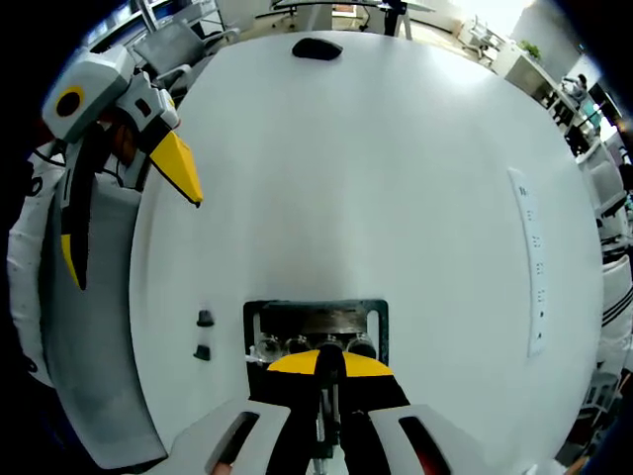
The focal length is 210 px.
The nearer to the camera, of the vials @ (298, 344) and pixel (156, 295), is the vials @ (298, 344).
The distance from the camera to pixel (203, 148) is 22.8 cm.
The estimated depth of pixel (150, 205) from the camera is 21.4 cm.
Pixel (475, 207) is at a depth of 21.4 cm.
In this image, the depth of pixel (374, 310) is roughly 19.0 cm.
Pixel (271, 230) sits 20.7 cm from the camera.
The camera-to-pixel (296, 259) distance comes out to 20.2 cm.
